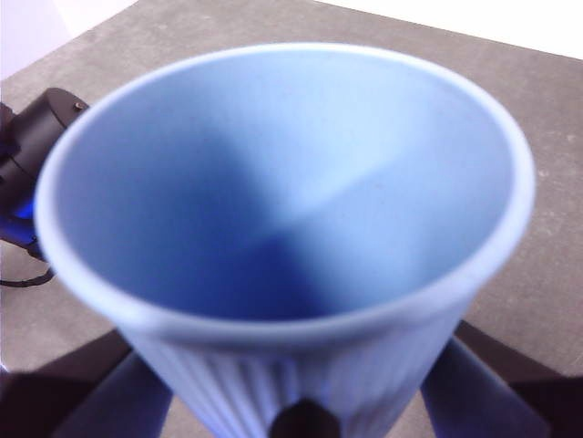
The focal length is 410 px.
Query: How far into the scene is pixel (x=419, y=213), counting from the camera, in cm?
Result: 10.4 centimeters
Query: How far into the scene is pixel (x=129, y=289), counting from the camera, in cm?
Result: 8.7 centimeters
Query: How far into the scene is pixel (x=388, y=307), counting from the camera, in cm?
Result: 5.2 centimeters
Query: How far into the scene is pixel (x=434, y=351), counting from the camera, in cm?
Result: 7.2 centimeters
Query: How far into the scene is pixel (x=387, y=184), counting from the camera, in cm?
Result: 11.0 centimeters
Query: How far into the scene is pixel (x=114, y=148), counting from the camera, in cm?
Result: 8.8 centimeters
